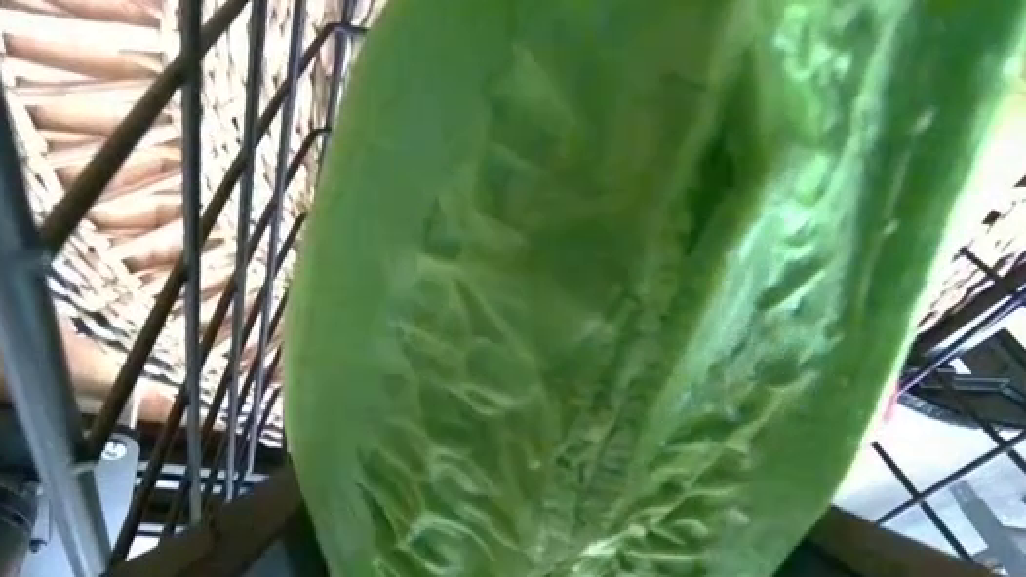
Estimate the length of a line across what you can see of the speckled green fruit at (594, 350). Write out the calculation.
Real size ~ 6.5 cm
Edge pixels: (287, 350), (902, 350)
Apparent size = 902 - 287 = 615 px
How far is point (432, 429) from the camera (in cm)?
6.9
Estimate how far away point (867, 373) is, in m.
0.063
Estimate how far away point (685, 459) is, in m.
0.068
